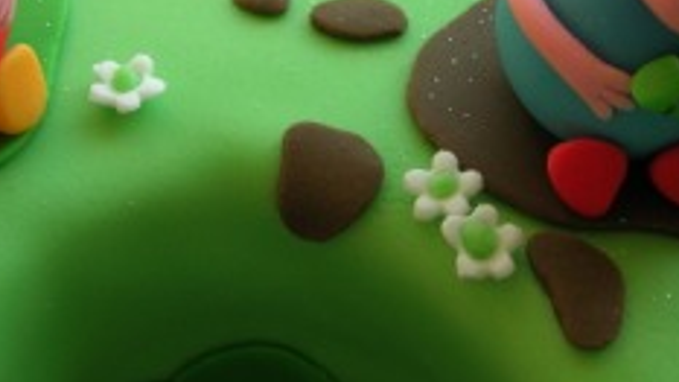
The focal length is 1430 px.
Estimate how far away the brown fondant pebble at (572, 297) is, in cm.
21.3
